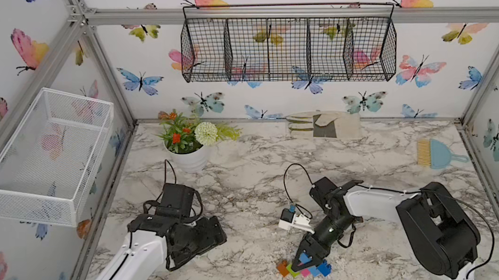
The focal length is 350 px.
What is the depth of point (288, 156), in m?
1.143
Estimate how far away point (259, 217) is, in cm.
99.5
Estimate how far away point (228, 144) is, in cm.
117.6
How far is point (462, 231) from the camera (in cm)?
56.7
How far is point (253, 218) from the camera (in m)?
0.994
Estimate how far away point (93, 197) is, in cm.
107.0
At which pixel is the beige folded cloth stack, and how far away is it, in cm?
(344, 125), 122.6 cm
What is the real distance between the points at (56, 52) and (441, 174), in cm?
109.7
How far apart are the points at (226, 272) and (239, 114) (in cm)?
57.6
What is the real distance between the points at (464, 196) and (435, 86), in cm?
36.9
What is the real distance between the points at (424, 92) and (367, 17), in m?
0.379
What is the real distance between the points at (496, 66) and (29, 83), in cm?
123.6
